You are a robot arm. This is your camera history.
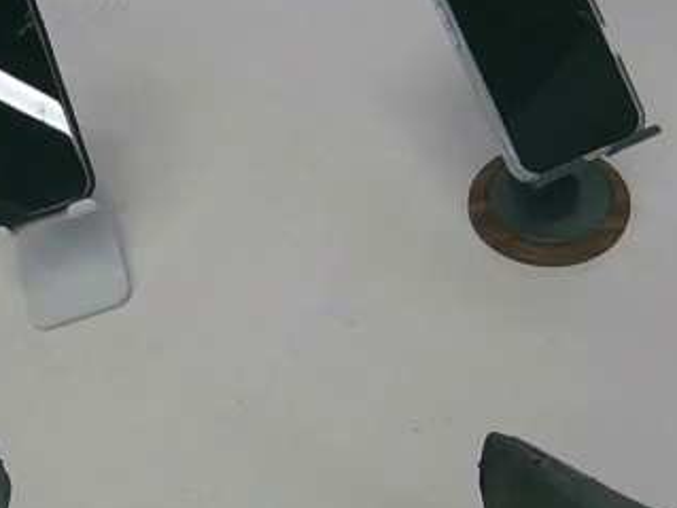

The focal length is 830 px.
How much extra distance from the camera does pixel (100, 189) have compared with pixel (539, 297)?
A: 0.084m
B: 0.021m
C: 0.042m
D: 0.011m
A
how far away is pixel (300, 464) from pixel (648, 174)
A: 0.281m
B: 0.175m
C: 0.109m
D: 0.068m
A
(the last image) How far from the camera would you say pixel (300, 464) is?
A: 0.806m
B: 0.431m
B
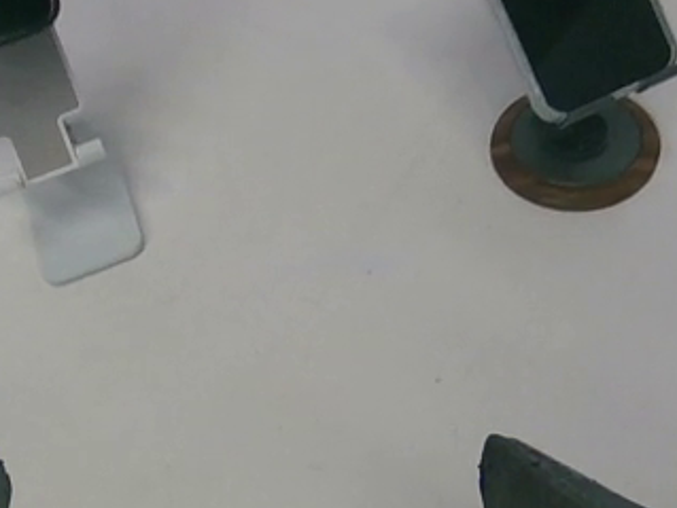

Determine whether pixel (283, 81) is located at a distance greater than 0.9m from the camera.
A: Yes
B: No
B
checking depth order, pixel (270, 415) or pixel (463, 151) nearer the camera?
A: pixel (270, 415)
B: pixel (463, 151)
A
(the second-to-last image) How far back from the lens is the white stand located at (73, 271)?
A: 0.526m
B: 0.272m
A
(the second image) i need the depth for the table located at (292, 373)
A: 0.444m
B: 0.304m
A
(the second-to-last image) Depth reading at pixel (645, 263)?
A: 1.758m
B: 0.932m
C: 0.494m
C
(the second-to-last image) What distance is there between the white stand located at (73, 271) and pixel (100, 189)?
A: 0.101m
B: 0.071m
B
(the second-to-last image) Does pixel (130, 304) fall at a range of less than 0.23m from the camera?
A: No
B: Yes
A
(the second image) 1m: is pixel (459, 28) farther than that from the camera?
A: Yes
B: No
B
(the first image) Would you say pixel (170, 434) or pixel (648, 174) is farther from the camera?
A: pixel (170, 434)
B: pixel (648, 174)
B
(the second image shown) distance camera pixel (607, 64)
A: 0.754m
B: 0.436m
B
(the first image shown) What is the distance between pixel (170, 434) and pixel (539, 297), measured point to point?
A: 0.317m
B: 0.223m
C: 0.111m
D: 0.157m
B
